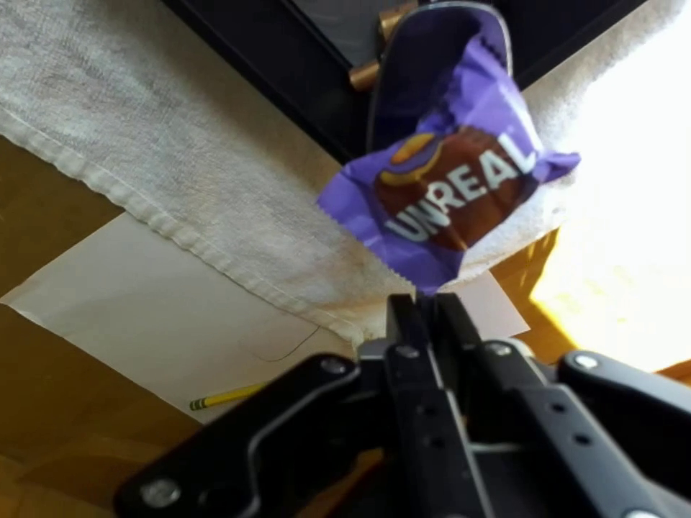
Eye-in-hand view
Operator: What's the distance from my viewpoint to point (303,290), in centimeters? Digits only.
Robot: 33.7
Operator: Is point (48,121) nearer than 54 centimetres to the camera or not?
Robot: yes
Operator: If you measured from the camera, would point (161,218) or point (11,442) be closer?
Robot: point (161,218)
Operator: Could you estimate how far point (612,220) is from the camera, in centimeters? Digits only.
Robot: 30.1
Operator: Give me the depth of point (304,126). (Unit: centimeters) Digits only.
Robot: 20.3
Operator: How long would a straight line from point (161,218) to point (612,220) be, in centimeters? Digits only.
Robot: 25.4
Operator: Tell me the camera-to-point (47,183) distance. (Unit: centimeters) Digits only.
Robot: 28.2
